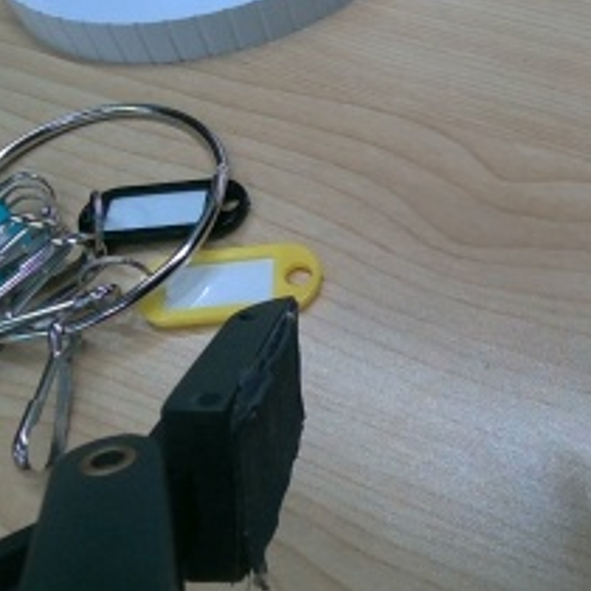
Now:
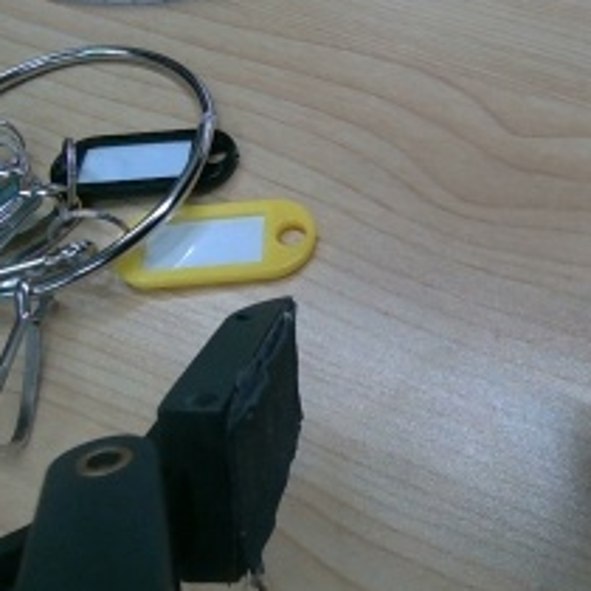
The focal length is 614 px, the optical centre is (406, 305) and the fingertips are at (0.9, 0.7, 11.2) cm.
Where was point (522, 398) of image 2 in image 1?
[510, 423]
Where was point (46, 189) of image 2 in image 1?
[75, 238]
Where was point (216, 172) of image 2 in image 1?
[230, 219]
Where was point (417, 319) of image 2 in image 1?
[414, 351]
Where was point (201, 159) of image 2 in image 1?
[215, 206]
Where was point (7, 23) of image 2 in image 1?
[37, 84]
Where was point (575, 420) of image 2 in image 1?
[559, 443]
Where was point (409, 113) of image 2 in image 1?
[405, 161]
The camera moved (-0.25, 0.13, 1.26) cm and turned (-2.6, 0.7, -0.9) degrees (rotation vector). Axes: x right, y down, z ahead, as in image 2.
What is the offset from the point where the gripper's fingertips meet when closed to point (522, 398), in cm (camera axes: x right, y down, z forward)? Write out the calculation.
Same point in image 1: (510, 423)
Lens distortion: small
Without the rotation = (510, 423) rotated by (2.6, -0.7, 0.9) degrees = (500, 396)
Disparity in x = 500 - 522 = -22 px
Pixels from centre = 500 - 406 = 94 px
Depth = (focal length * move right - pixels from centre * move ahead) / disparity = (614 * (-0.25) - 94 * 1.26) / (-22) = (-153.5 - 118.44) / (-22) = -271.94 / (-22) = 12.4 cm
Right of the camera = (x - centre x) * depth / focal length = (522 - 406) * 12.4 / 614 = 2.3 cm
Down from the camera = (y - centre y) * depth / focal length = (398 - 305) * 12.4 / 614 = 1.9 cm
Offset = (right, down, depth) - fingertips = (2.3, 1.9, 12.4) - (0.9, 0.7, 11.2) = (1.4, 1.2, 1.2) cm
If I closed now, would that point be between the fingertips? maybe
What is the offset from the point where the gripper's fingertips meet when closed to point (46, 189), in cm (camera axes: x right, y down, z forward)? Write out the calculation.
Same point in image 1: (75, 238)
Lens distortion: small
Without the rotation = (75, 238) rotated by (2.6, -0.7, 0.9) degrees = (64, 204)
Disparity in x = 64 - 46 = 18 px
Pixels from centre = 64 - 406 = -342 px
Depth = (focal length * move right - pixels from centre * move ahead) / disparity = (614 * (-0.25) - (-342) * 1.26) / 18 = (-153.5 - (-430.92)) / 18 = 277.42 / 18 = 15.4 cm
Right of the camera = (x - centre x) * depth / focal length = (46 - 406) * 15.4 / 614 = -9.0 cm
Down from the camera = (y - centre y) * depth / focal length = (189 - 305) * 15.4 / 614 = -2.9 cm
Offset = (right, down, depth) - fingertips = (-9.0, -2.9, 15.4) - (0.9, 0.7, 11.2) = (-9.9, -3.6, 4.2) cm
If I closed now, would that point be between the fingertips? no
